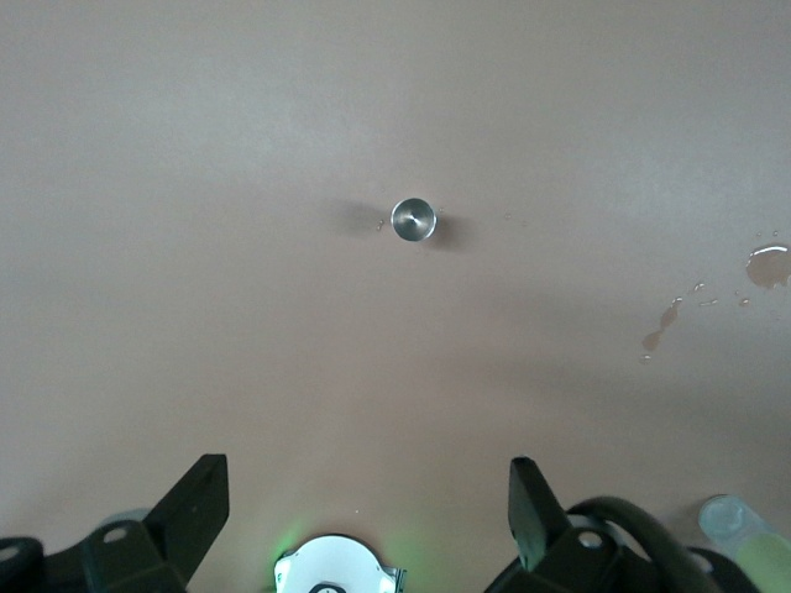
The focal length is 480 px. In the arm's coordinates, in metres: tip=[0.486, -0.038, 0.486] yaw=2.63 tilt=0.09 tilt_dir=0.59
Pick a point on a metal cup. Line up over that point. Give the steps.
Metal cup: at (413, 219)
Spot straight below the gripper: (407, 284)
Gap right in the picture ≈ 0.011 m
Gap up in the picture ≈ 0.087 m
Picture right, in the arm's axes = (cos(yaw), sin(yaw)) = (cos(2.63), sin(2.63)) = (-0.872, 0.490)
Picture up, in the arm's axes = (-sin(yaw), cos(yaw)) = (-0.490, -0.872)
Move = gap right × picture right + gap up × picture up = 0.011 × (-0.872, 0.490) + 0.087 × (-0.490, -0.872) = (-0.052, -0.070) m
Goal = tip + move = (0.486, -0.038) + (-0.052, -0.070) = (0.434, -0.108) m
Length of the move = √((-0.052)² + (-0.070)²) = 0.087 m
Lined up before moving (within 0.02 m)? 0.087 ≥ 0.02, so no
